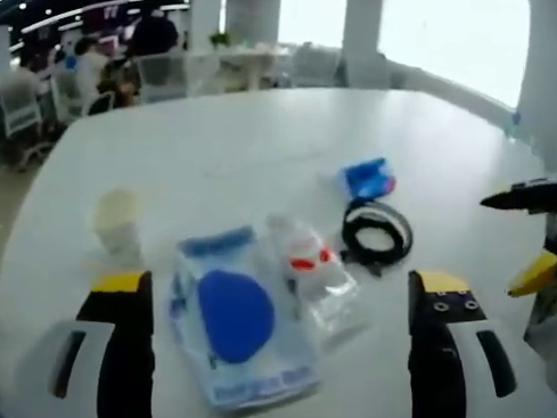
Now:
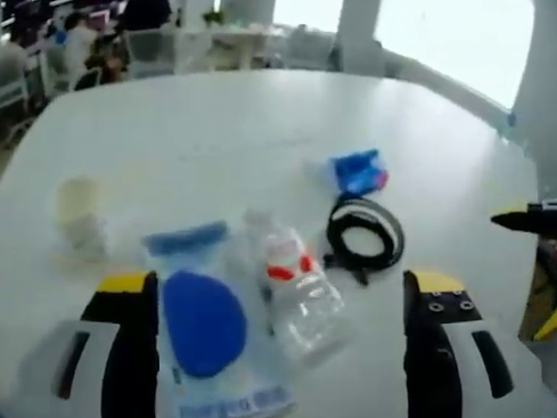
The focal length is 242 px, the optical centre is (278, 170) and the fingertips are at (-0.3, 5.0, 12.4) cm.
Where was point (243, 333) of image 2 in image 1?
[271, 320]
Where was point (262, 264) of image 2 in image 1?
[286, 259]
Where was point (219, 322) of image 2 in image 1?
[249, 313]
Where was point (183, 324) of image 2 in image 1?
[218, 316]
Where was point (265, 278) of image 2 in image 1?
[290, 270]
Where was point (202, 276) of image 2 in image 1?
[233, 273]
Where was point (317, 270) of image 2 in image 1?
[335, 261]
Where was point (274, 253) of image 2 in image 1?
[296, 247]
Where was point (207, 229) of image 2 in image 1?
[235, 233]
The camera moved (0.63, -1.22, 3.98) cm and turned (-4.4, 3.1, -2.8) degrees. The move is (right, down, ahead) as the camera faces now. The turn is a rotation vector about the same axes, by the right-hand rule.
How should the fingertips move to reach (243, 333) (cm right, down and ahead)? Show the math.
Match in image 1: (271, 320)
Lens distortion: too large to triangulate
Estimated depth ≈ 17.9 cm
Right of the camera ≈ -3.1 cm
Down from the camera ≈ 14.5 cm
From the fingertips = (right, down, depth) − fingertips = (-3.1, 14.5, 17.9) − (-0.3, 5.0, 12.4) = (-2.8, 9.5, 5.5) cm
Would the fingertips close on that exact spot? no
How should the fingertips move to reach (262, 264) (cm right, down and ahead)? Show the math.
Match in image 1: (286, 259)
Lens distortion: small
With the camera's turn undone = (286, 259) rotated by (4.4, -3.1, 2.8) degrees = (269, 238)
Shift in y = 238 − 264 = -26 px
Pixels from centre = 238 − 170 = 68 px
Depth = (focal length × move down − pixels from centre × move ahead) / shift = (242 × (-1.22) − 68 × 3.98) / (-26) = (-295.24 − 270.64) / (-26) = -565.88 / (-26) = 21.8 cm
Right of the camera ≈ -1.5 cm
Down from the camera ≈ 8.9 cm
From the fingertips = (right, down, depth) − fingertips = (-1.5, 8.9, 21.8) − (-0.3, 5.0, 12.4) = (-1.2, 3.9, 9.4) cm
Would the fingertips close on that exact spot? no
